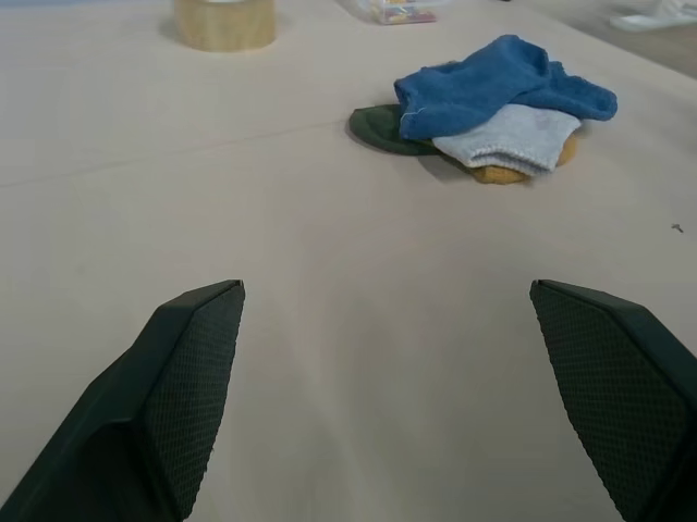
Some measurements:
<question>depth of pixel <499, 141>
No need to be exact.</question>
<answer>It's 11 in away.</answer>
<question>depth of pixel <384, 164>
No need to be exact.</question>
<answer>It's 12 in away.</answer>
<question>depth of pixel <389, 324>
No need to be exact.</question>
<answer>It's 8 in away.</answer>
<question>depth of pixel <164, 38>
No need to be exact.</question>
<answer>It's 18 in away.</answer>
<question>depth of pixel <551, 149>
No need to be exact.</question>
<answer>It's 12 in away.</answer>
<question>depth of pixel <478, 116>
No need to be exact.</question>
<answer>It's 12 in away.</answer>
